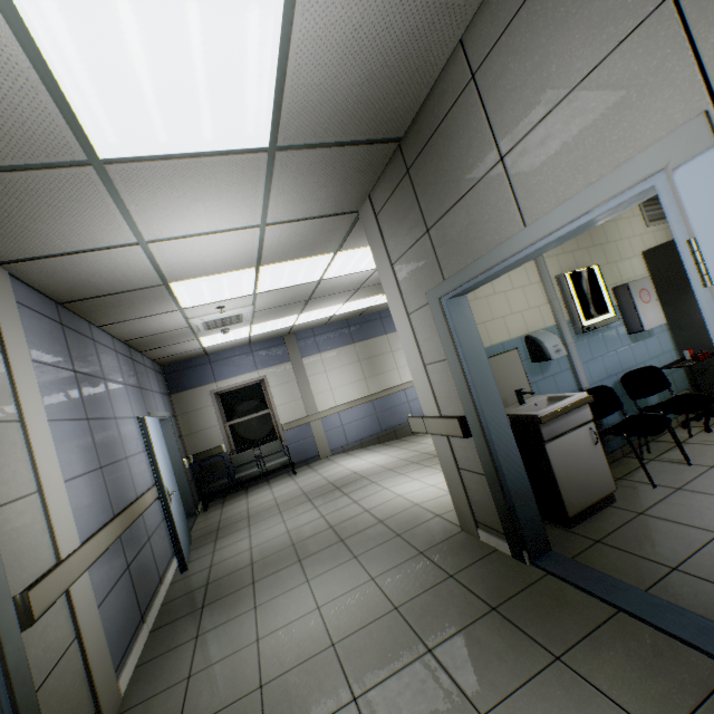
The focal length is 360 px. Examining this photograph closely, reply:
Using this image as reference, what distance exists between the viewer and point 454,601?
2.51m

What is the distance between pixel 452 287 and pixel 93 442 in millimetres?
3588

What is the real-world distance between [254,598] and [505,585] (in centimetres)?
230

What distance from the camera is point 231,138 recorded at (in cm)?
213

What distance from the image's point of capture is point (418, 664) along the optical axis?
2.09 m

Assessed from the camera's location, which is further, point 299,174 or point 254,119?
point 299,174

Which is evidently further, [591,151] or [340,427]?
[340,427]

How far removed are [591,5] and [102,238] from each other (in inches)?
124

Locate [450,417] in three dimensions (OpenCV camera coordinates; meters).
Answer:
(0.79, 0.52, 3.03)

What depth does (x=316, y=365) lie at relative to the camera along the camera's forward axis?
9.36 m

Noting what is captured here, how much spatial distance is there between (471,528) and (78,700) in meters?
2.99

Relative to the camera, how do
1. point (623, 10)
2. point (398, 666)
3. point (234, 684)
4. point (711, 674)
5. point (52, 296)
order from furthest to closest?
point (52, 296), point (234, 684), point (398, 666), point (711, 674), point (623, 10)

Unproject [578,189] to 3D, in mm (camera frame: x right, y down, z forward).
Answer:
(997, -756, 1607)

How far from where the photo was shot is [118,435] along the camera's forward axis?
4168 millimetres

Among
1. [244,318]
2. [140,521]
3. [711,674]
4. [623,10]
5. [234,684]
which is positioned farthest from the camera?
[244,318]

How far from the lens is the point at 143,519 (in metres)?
4.16

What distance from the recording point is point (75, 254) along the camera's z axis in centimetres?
281

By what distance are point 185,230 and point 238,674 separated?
3332 mm

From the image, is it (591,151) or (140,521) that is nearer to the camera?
(591,151)

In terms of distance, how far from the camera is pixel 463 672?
76.7 inches

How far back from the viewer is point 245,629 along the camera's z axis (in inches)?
116

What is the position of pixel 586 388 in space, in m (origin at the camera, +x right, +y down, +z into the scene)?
(2.47, 0.34, 3.84)

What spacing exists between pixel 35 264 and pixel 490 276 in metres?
3.39
